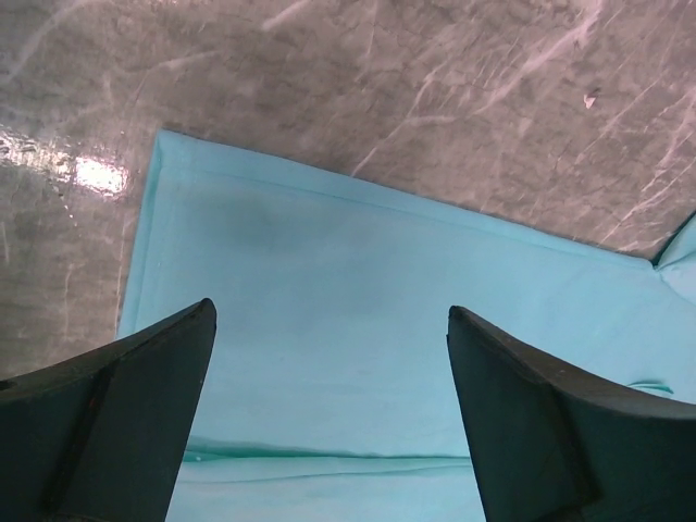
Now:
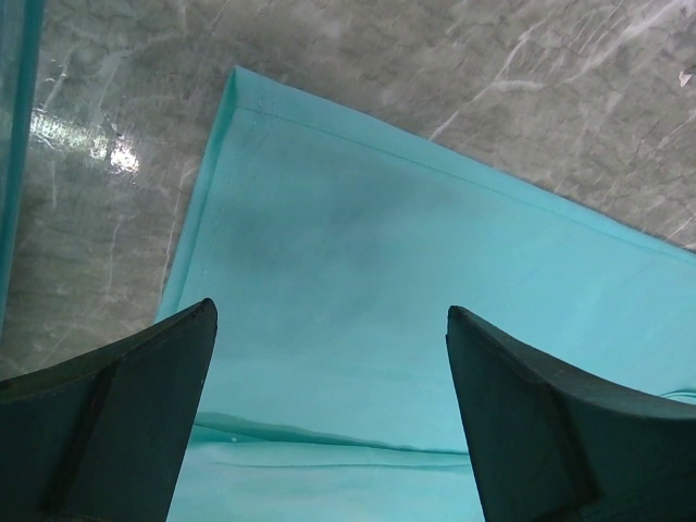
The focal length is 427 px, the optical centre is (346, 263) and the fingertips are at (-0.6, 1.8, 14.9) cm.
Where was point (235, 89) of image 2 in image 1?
[160, 148]
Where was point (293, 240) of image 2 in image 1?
[234, 274]
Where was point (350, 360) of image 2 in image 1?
[305, 377]
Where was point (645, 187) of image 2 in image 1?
[569, 199]
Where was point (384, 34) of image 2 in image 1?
[295, 88]
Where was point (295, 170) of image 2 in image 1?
[227, 213]
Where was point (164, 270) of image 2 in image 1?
[116, 309]
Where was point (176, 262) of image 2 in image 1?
[127, 302]
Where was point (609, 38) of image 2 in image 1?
[510, 72]
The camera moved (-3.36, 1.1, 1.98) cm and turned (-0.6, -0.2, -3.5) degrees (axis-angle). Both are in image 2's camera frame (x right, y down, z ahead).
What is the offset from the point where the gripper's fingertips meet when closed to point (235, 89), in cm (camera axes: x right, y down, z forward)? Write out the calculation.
Same point in image 1: (160, 148)
Lens distortion: small
Without the rotation = (160, 148) rotated by (0.6, 0.2, 3.5) degrees = (169, 132)
Disparity in x = 169 − 235 = -66 px
Pixels from centre = 169 − 346 = -177 px
Depth = (focal length × move right − pixels from centre × move ahead) / disparity = (427 × (-3.36) − (-177) × 1.98) / (-66) = (-1434.72 − (-350.46)) / (-66) = -1084.26 / (-66) = 16.4 cm
Right of the camera = (x − centre x) × depth / focal length = (235 − 346) × 16.4 / 427 = -4.3 cm
Down from the camera = (y − centre y) × depth / focal length = (89 − 263) × 16.4 / 427 = -6.7 cm
From the fingertips = (right, down, depth) − fingertips = (-4.3, -6.7, 16.4) − (-0.6, 1.8, 14.9) = (-3.7, -8.5, 1.5) cm
Between the fingers? no
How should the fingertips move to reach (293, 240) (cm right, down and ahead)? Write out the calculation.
Same point in image 1: (234, 274)
Lens distortion: small
Without the rotation = (234, 274) rotated by (0.6, 0.2, 3.5) degrees = (235, 263)
Disparity in x = 235 − 293 = -58 px
Pixels from centre = 235 − 346 = -111 px
Depth = (focal length × move right − pixels from centre × move ahead) / disparity = (427 × (-3.36) − (-111) × 1.98) / (-58) = (-1434.72 − (-219.78)) / (-58) = -1214.94 / (-58) = 20.9 cm
Right of the camera = (x − centre x) × depth / focal length = (293 − 346) × 20.9 / 427 = -2.6 cm
Down from the camera = (y − centre y) × depth / focal length = (240 − 263) × 20.9 / 427 = -1.1 cm
From the fingertips = (right, down, depth) − fingertips = (-2.6, -1.1, 20.9) − (-0.6, 1.8, 14.9) = (-2.0, -2.9, 6.0) cm
Between the fingers? no
